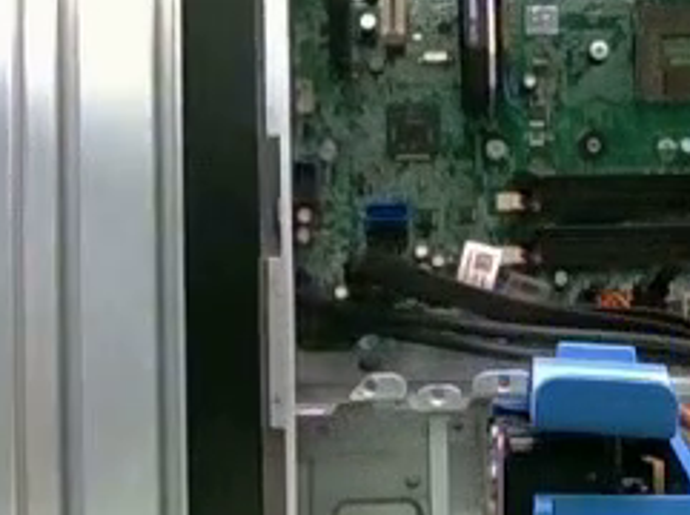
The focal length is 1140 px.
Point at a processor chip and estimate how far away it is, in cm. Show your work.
Pixel: (685, 41)
Opposite edges: (688, 4), (688, 98)
Size in pixels = 98 - 4 = 94 px
Physical size: about 3.8 cm
Depth = focal length * physical size / size in pixels = 1140 * 3.8 / 94 = 46.1 cm
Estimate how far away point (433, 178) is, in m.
0.447
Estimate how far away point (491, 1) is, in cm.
38.3
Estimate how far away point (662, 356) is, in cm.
38.6
